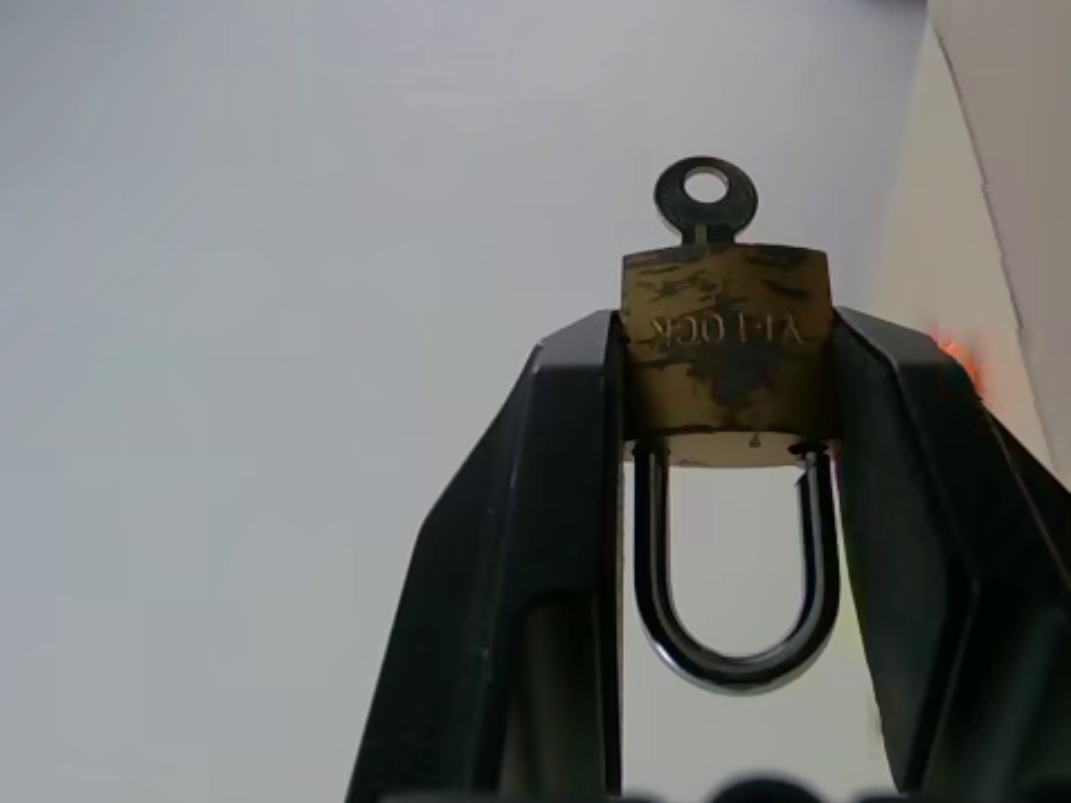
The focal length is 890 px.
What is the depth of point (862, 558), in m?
0.08
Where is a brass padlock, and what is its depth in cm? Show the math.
Pixel: (727, 320)
Opposite edges: (621, 314), (831, 309)
Span in the image = sqrt((831 - 621)**2 + (314 - 309)**2) = 210 px
Physical span ~ 2.3 cm
Distance = focal length * physical span / span in the image = 890 * 2.3 / 210 = 9.7 cm
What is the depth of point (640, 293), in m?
0.10
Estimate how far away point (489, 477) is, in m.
0.07
